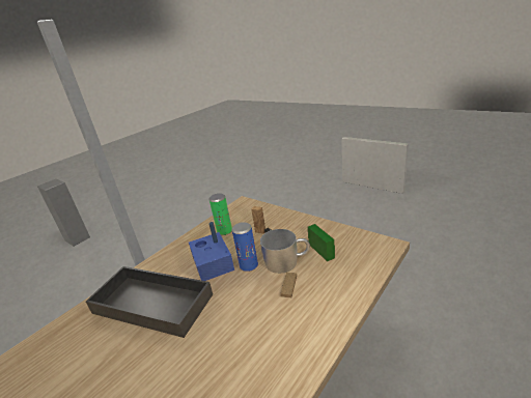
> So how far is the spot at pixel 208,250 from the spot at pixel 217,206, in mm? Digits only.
154
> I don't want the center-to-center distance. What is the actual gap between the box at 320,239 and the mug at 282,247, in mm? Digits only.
28
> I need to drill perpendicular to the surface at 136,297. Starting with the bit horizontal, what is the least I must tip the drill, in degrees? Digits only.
90
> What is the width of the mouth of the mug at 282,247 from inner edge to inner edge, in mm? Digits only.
95
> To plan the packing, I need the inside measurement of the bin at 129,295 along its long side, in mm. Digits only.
273
